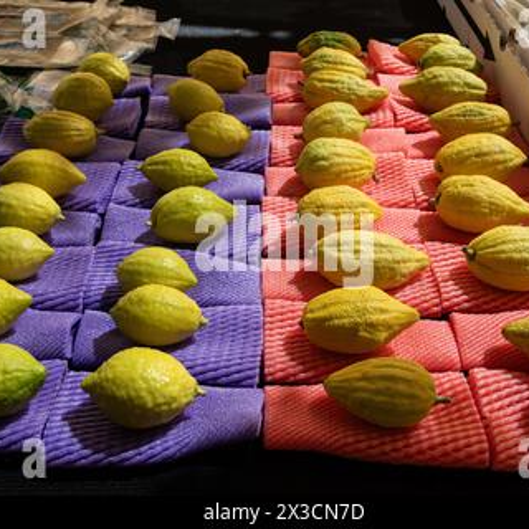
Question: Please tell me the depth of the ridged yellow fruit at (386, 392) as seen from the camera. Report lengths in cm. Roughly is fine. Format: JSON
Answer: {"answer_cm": 93}

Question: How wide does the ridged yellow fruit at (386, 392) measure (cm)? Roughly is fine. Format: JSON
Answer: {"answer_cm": 6}

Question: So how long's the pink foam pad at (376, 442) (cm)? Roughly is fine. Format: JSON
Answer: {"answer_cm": 18}

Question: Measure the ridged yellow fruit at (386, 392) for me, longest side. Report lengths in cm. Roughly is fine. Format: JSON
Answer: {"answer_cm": 10}

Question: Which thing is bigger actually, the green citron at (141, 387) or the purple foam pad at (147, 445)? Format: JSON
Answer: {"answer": "purple foam pad"}

